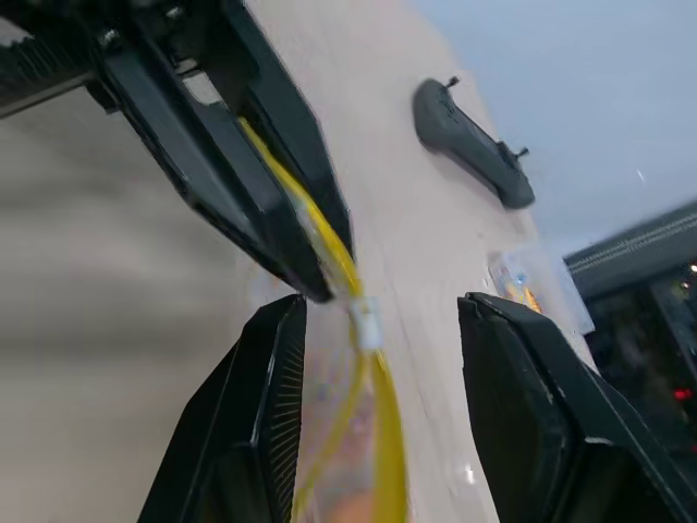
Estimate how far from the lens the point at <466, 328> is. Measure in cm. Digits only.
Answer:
9.3
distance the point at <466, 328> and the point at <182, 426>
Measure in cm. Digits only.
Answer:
6.0
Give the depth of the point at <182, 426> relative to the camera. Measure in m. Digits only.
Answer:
0.063
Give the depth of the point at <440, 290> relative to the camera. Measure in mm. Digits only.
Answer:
334
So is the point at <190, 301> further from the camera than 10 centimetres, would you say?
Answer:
yep
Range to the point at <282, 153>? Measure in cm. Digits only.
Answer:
9.9
